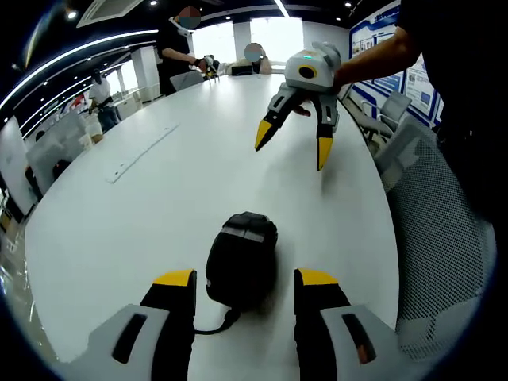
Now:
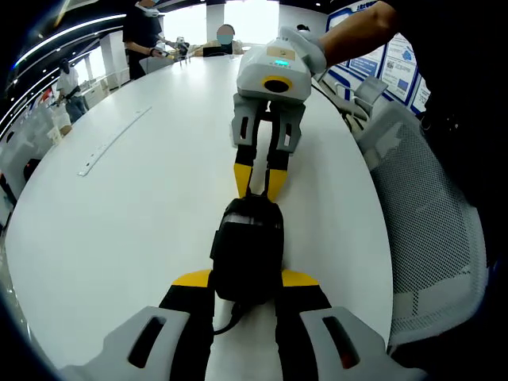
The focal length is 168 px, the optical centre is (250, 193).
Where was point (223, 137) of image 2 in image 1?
[249, 152]
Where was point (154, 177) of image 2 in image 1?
[181, 187]
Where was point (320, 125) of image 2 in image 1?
[341, 143]
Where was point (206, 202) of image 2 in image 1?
[225, 212]
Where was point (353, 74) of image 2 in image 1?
[378, 90]
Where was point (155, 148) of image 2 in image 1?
[184, 162]
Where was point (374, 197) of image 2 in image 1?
[388, 215]
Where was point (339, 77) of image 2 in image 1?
[365, 94]
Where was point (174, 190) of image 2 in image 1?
[198, 200]
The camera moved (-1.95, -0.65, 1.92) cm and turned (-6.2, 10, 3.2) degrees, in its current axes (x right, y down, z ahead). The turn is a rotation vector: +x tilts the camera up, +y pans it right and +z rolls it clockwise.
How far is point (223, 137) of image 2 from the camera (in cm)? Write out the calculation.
Same point in image 1: (249, 152)
Lens distortion: small
Without the rotation = (249, 152) rotated by (6.2, -10, -3.2) degrees = (216, 132)
Disparity in x = 216 - 223 = -7 px, too small to triangulate
Depth by eye ~ 30.2 cm
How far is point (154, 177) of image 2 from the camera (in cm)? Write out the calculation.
Same point in image 1: (181, 187)
Lens distortion: too large to triangulate
Depth by eye ~ 23.4 cm
